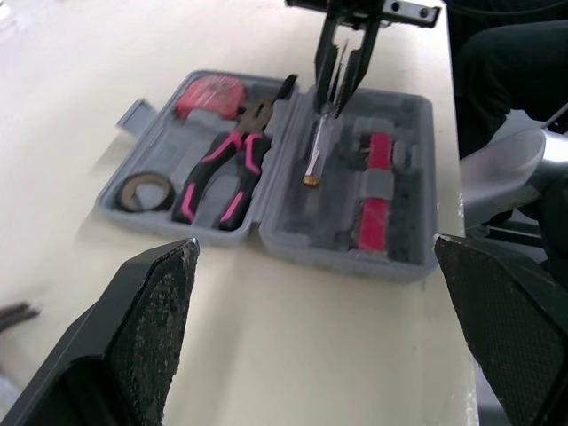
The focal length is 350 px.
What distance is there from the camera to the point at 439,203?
0.891 feet

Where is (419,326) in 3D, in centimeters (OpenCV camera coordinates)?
(8.1, 6.6, 21.3)

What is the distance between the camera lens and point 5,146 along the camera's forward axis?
1.013ft

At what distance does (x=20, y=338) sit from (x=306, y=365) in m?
0.17

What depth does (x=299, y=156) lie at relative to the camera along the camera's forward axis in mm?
286

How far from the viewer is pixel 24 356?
0.664 feet

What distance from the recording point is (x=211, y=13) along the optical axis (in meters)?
0.48

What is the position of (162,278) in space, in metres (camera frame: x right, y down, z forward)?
(-0.027, 0.013, 0.076)

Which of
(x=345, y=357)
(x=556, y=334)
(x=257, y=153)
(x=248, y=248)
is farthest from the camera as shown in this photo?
(x=257, y=153)

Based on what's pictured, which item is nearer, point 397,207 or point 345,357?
point 345,357

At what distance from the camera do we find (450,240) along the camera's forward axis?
9.6 cm

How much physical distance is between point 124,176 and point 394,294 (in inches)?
8.62

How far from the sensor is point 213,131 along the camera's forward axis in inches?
12.17

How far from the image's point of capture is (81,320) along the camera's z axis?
0.199 feet

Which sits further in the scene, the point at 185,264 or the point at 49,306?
the point at 49,306

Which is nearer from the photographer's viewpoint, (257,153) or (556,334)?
(556,334)

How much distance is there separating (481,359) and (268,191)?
7.61 inches

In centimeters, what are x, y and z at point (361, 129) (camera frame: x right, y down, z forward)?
(6.6, -7.9, 30.5)

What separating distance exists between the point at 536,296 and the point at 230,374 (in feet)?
0.56

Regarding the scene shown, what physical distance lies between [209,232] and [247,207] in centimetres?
3.3

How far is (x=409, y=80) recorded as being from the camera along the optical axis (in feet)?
1.25

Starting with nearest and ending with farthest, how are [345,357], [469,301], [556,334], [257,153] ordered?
1. [556,334]
2. [469,301]
3. [345,357]
4. [257,153]

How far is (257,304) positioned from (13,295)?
16.1 cm
